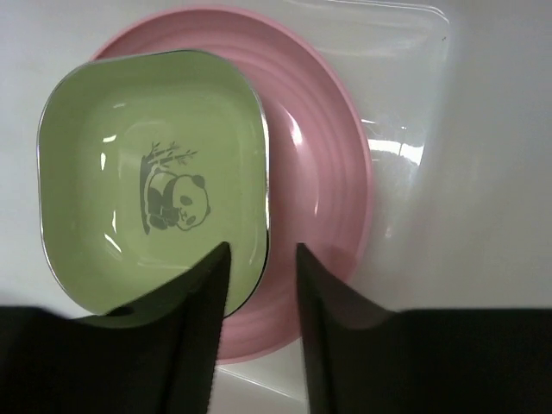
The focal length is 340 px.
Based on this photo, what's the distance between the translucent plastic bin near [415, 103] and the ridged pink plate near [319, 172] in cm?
6.0

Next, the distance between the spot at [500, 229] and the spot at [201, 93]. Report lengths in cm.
17.3

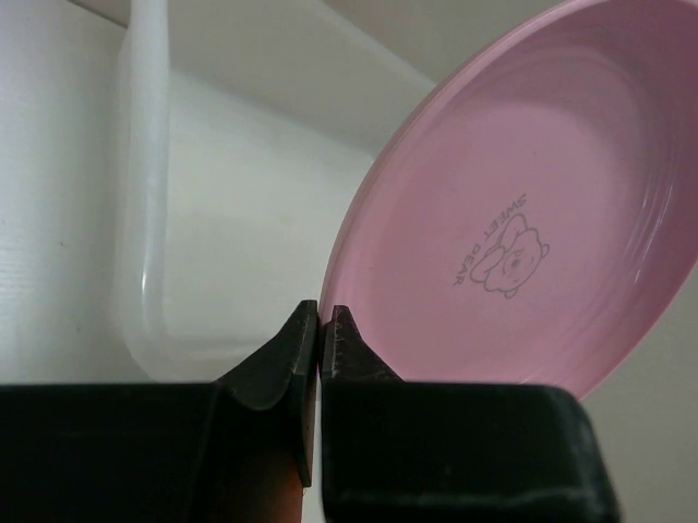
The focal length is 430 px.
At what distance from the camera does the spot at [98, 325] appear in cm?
29.4

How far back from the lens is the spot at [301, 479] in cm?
7.4

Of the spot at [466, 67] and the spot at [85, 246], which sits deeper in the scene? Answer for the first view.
spot at [85, 246]

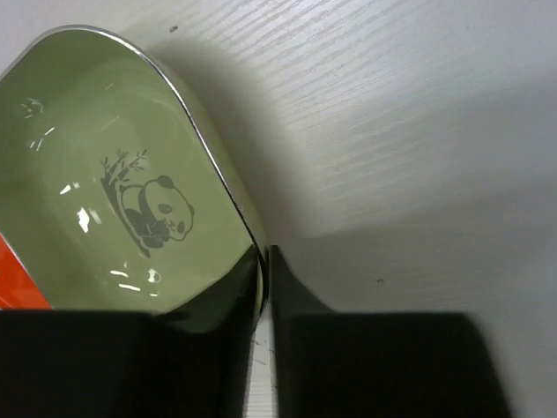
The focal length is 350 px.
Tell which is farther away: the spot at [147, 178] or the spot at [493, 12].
spot at [147, 178]

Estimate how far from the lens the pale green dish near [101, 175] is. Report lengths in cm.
17.6

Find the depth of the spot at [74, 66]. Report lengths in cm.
14.9

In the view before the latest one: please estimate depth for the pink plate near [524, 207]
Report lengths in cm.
16.9

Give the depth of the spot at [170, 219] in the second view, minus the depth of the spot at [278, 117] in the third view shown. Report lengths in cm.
20.9

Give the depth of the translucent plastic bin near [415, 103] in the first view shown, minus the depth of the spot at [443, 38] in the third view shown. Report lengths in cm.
6.3

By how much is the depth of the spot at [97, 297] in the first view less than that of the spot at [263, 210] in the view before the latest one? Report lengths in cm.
22.6

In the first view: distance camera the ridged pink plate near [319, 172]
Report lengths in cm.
18.1

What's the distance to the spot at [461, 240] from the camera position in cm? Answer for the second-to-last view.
16.4

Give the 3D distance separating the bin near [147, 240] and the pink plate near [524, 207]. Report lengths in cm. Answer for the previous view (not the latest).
17.0

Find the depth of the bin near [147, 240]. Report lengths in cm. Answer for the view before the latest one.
20.6

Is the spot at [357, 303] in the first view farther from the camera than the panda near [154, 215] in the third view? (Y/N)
N.

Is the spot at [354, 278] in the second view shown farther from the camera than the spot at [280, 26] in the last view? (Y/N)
Y.

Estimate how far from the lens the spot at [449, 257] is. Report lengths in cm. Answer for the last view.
13.8

